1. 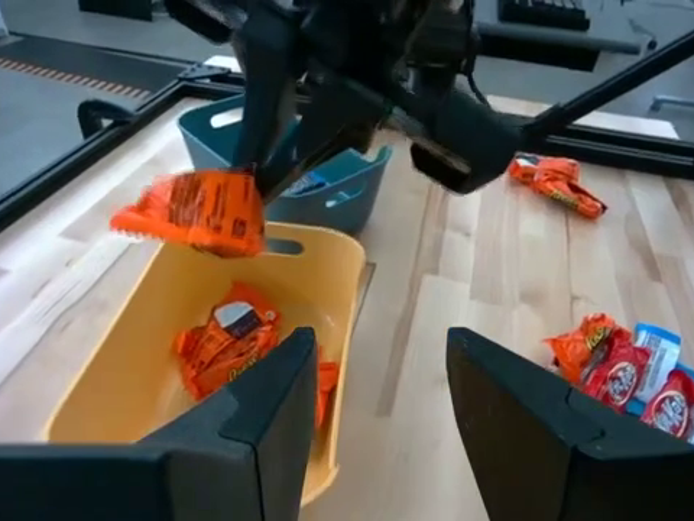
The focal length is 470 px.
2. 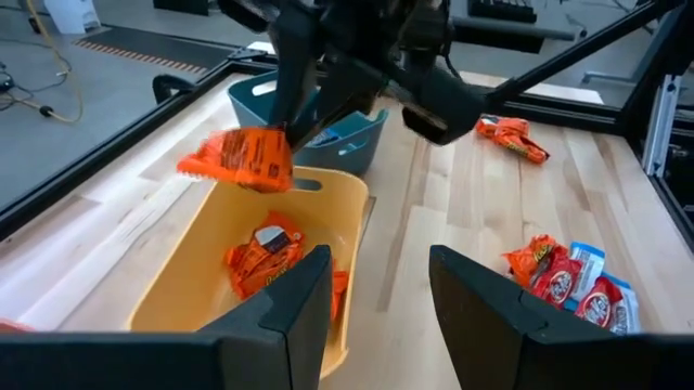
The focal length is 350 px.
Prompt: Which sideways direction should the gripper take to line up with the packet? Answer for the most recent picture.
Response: left

